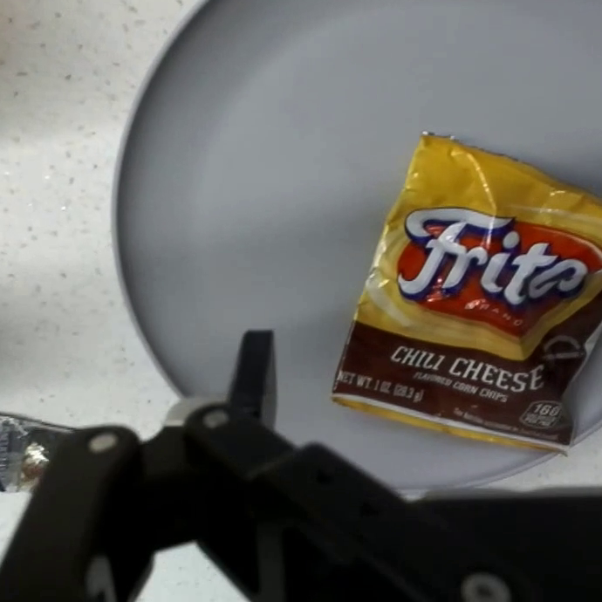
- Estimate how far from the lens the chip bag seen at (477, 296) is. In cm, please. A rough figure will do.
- about 28 cm
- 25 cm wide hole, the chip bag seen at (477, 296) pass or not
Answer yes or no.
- yes
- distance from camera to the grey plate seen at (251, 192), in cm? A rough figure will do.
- about 28 cm
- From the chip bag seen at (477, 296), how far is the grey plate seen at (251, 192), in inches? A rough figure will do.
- about 4 in
